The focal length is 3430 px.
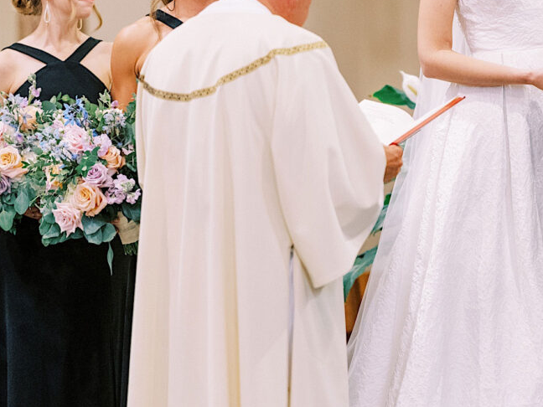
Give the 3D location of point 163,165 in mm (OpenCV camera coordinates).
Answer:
(-261, -93, 8354)

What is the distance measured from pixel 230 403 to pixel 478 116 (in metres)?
2.09

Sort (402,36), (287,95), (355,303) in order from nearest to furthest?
(287,95) → (355,303) → (402,36)

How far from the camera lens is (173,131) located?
27.2 feet

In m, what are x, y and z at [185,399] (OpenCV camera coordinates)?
(-0.21, 0.47, 8.27)

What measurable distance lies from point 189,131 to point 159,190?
0.21 m

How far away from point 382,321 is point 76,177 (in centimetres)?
114

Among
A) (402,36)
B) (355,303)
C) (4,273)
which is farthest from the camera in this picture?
(402,36)

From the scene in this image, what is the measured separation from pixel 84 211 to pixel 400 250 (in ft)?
3.81

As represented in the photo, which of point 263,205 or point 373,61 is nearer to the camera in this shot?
point 263,205

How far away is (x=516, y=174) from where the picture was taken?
9940 mm

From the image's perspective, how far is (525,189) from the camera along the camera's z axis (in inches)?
390

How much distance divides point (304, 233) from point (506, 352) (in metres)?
1.72

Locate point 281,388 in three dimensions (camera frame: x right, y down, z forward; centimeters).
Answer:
(2, 44, 821)

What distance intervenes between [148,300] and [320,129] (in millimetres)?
635

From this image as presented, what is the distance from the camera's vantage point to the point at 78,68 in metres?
10.7

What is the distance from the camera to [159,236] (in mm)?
8396

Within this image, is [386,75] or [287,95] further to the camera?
[386,75]

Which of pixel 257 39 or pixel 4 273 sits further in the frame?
pixel 4 273

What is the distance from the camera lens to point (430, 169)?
1014 centimetres

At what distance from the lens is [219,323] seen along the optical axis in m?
8.21

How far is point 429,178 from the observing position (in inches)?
399

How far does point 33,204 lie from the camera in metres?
9.58
